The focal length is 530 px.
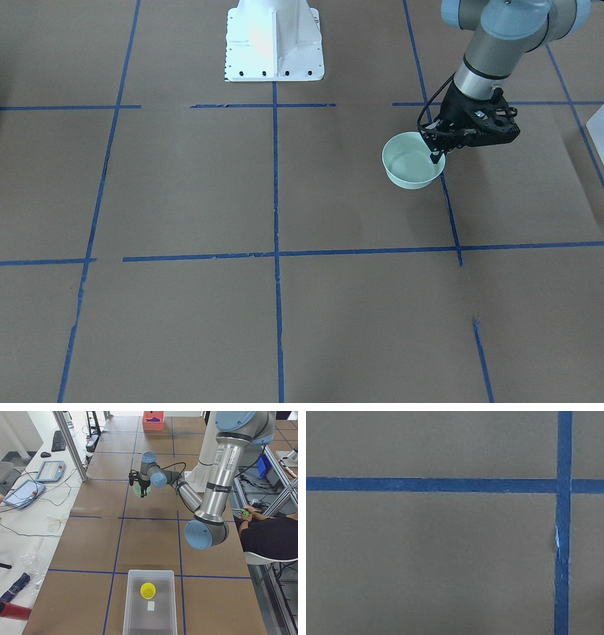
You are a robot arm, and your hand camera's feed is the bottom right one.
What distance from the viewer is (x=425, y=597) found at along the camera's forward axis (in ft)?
1.239

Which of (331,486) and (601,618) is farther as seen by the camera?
(331,486)

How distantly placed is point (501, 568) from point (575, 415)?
0.123 m

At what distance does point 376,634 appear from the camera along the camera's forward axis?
1.238 feet

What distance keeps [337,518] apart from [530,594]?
150mm

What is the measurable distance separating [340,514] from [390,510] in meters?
0.037

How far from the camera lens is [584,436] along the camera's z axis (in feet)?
1.256

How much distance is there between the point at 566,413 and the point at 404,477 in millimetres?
125

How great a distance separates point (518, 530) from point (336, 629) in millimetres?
147

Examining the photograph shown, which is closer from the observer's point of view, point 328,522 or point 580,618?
point 580,618

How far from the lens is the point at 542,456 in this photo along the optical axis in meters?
0.384

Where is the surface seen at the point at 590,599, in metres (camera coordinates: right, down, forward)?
(0.094, 0.053, 0.363)

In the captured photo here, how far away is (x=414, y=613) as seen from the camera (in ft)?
1.236

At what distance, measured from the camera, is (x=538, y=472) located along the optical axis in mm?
383

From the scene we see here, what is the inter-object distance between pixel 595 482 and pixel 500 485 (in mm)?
67

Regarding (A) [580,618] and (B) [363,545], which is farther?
(B) [363,545]

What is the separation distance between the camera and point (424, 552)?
0.383m

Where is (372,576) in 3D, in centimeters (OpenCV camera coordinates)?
(-5.9, 3.9, 38.5)

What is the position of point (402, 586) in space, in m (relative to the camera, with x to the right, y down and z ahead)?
(-0.037, 0.046, 0.381)

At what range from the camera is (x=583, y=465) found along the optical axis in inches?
14.93

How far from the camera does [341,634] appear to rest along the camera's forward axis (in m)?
0.381
